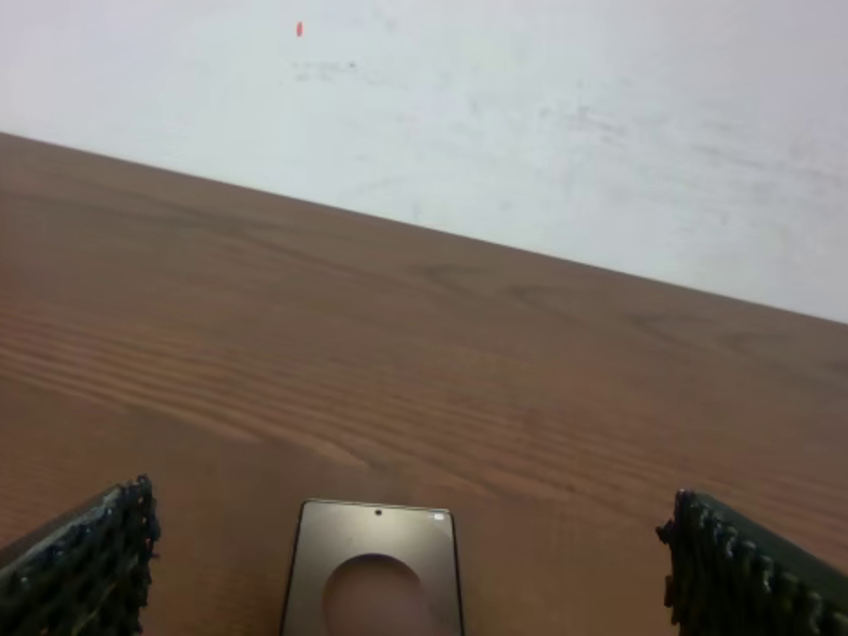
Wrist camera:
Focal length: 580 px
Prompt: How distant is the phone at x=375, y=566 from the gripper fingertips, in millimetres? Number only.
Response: 195

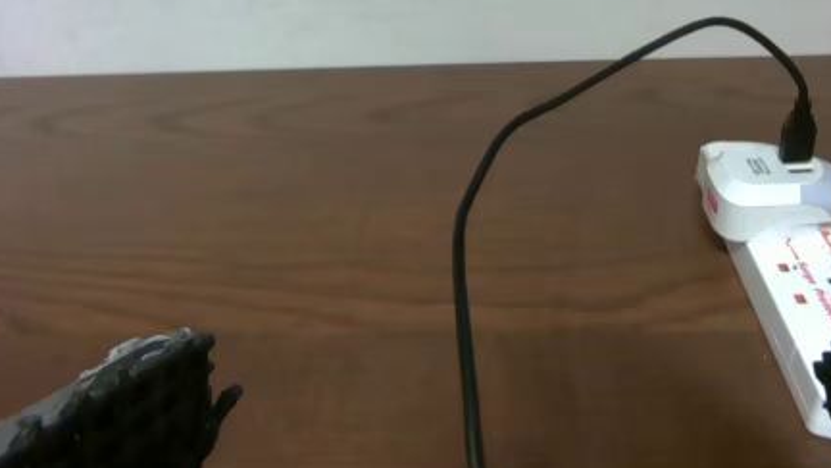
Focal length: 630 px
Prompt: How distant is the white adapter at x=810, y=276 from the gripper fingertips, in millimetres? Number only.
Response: 261

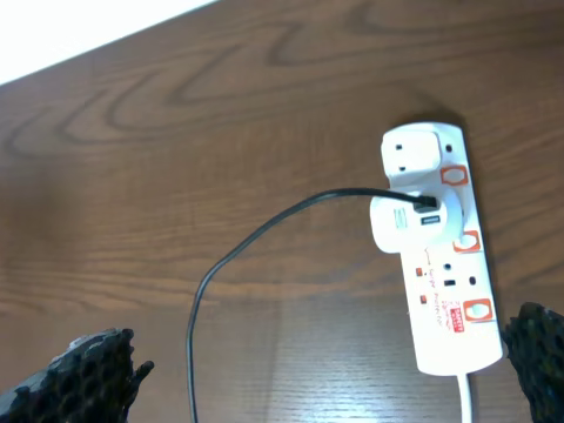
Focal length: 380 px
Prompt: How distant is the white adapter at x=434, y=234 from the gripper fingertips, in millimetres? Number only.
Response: 216

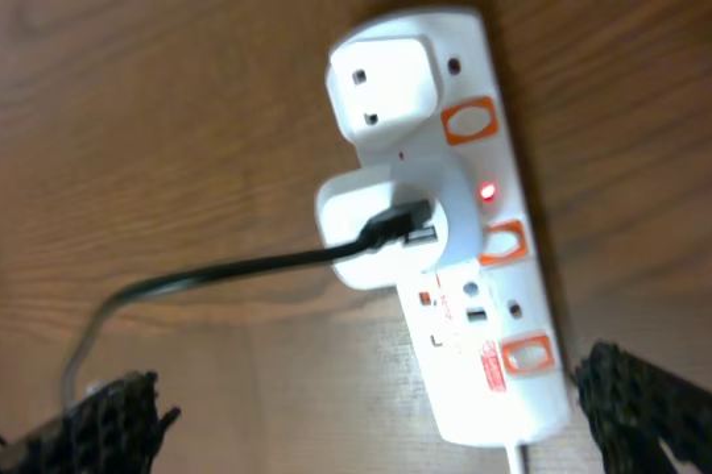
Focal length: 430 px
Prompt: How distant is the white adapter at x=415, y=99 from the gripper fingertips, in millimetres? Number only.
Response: 128

